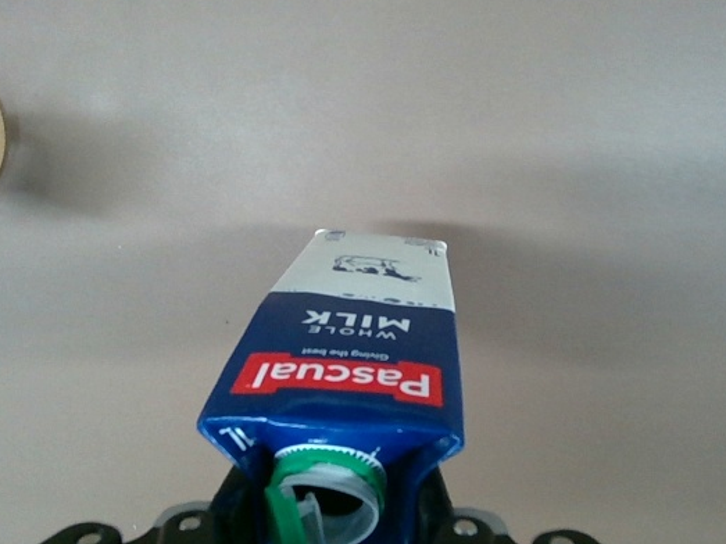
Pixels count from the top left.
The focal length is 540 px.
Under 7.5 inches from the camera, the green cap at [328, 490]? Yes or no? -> yes
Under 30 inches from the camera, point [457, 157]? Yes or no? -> yes
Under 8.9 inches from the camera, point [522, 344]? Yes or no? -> no
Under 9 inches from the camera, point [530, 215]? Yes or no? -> no
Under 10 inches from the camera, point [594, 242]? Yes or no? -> no
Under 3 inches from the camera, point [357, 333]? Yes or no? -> no
